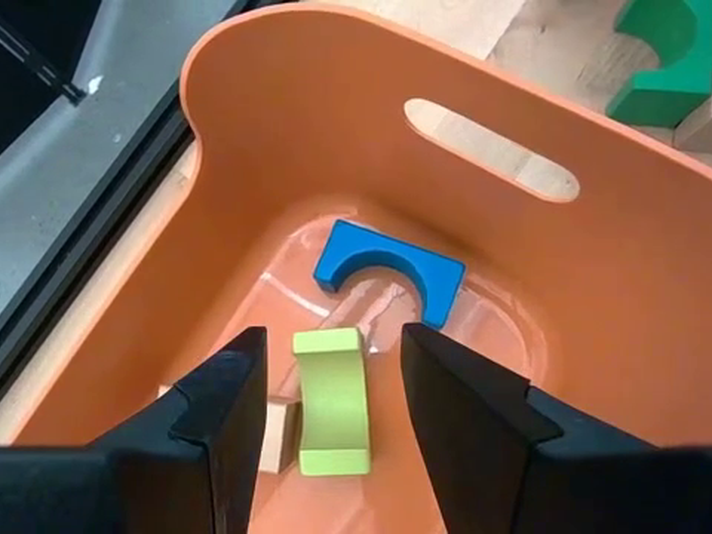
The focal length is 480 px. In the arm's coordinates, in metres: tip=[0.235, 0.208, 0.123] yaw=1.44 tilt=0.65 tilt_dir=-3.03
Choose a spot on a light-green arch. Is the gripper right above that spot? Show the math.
Light-green arch: pixel (333, 401)
Where the gripper would land: (355, 381)
Error right in the image ≈ -0.010 m
Error up in the image ≈ -0.008 m
Image right, in the arm's axes = (cos(yaw), sin(yaw)) = (cos(1.44), sin(1.44)) = (0.130, 0.991)
Image up, in the arm's axes = (-sin(yaw), cos(yaw)) = (-0.991, 0.130)
Move = error right × image right + error up × image up = -0.010 × (0.130, 0.991) + (-0.008) × (-0.991, 0.130) = (0.007, -0.011) m
New position = tip + move = (0.235, 0.208) + (0.007, -0.011) = (0.242, 0.197) m
Length of the move = √(0.007² + (-0.011)²) = 0.013 m
Lined up (within 0.02 m)? 0.013 < 0.02, so yes
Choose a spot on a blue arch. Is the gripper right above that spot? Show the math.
Blue arch: pixel (398, 251)
Where the gripper would land: (355, 381)
Error right in the image ≈ 0.021 m
Error up in the image ≈ 0.053 m
Image right, in the arm's axes = (cos(yaw), sin(yaw)) = (cos(1.44), sin(1.44)) = (0.130, 0.991)
Image up, in the arm's axes = (-sin(yaw), cos(yaw)) = (-0.991, 0.130)
Move = error right × image right + error up × image up = 0.021 × (0.130, 0.991) + 0.053 × (-0.991, 0.130) = (-0.050, 0.028) m
New position = tip + move = (0.235, 0.208) + (-0.050, 0.028) = (0.185, 0.236) m
Length of the move = √((-0.050)² + 0.028²) = 0.057 m
Lined up (within 0.02 m)? 0.057 ≥ 0.02, so no
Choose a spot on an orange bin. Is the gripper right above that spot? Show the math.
Orange bin: pixel (254, 163)
Where the gripper would land: (355, 381)
Error right in the image ≈ -0.037 m
Error up in the image ≈ 0.088 m
Image right, in the arm's axes = (cos(yaw), sin(yaw)) = (cos(1.44), sin(1.44)) = (0.130, 0.991)
Image up, in the arm's axes = (-sin(yaw), cos(yaw)) = (-0.991, 0.130)
Move = error right × image right + error up × image up = -0.037 × (0.130, 0.991) + 0.088 × (-0.991, 0.130) = (-0.092, -0.025) m
New position = tip + move = (0.235, 0.208) + (-0.092, -0.025) = (0.143, 0.183) m
Length of the move = √((-0.092)² + (-0.025)²) = 0.095 m
Lined up (within 0.02 m)? 0.095 ≥ 0.02, so no
